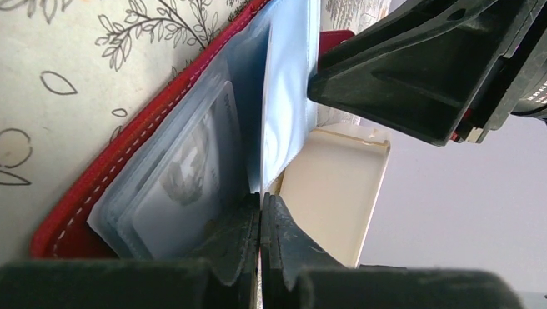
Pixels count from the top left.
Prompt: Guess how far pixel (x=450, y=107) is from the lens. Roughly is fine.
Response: 7 in

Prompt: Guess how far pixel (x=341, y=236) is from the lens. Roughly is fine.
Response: 9 in

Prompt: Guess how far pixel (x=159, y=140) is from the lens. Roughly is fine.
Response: 4 in

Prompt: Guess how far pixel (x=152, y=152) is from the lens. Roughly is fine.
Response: 4 in

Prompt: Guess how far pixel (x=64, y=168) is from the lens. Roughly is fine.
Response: 3 in

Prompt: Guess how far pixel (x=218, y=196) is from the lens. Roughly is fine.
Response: 5 in

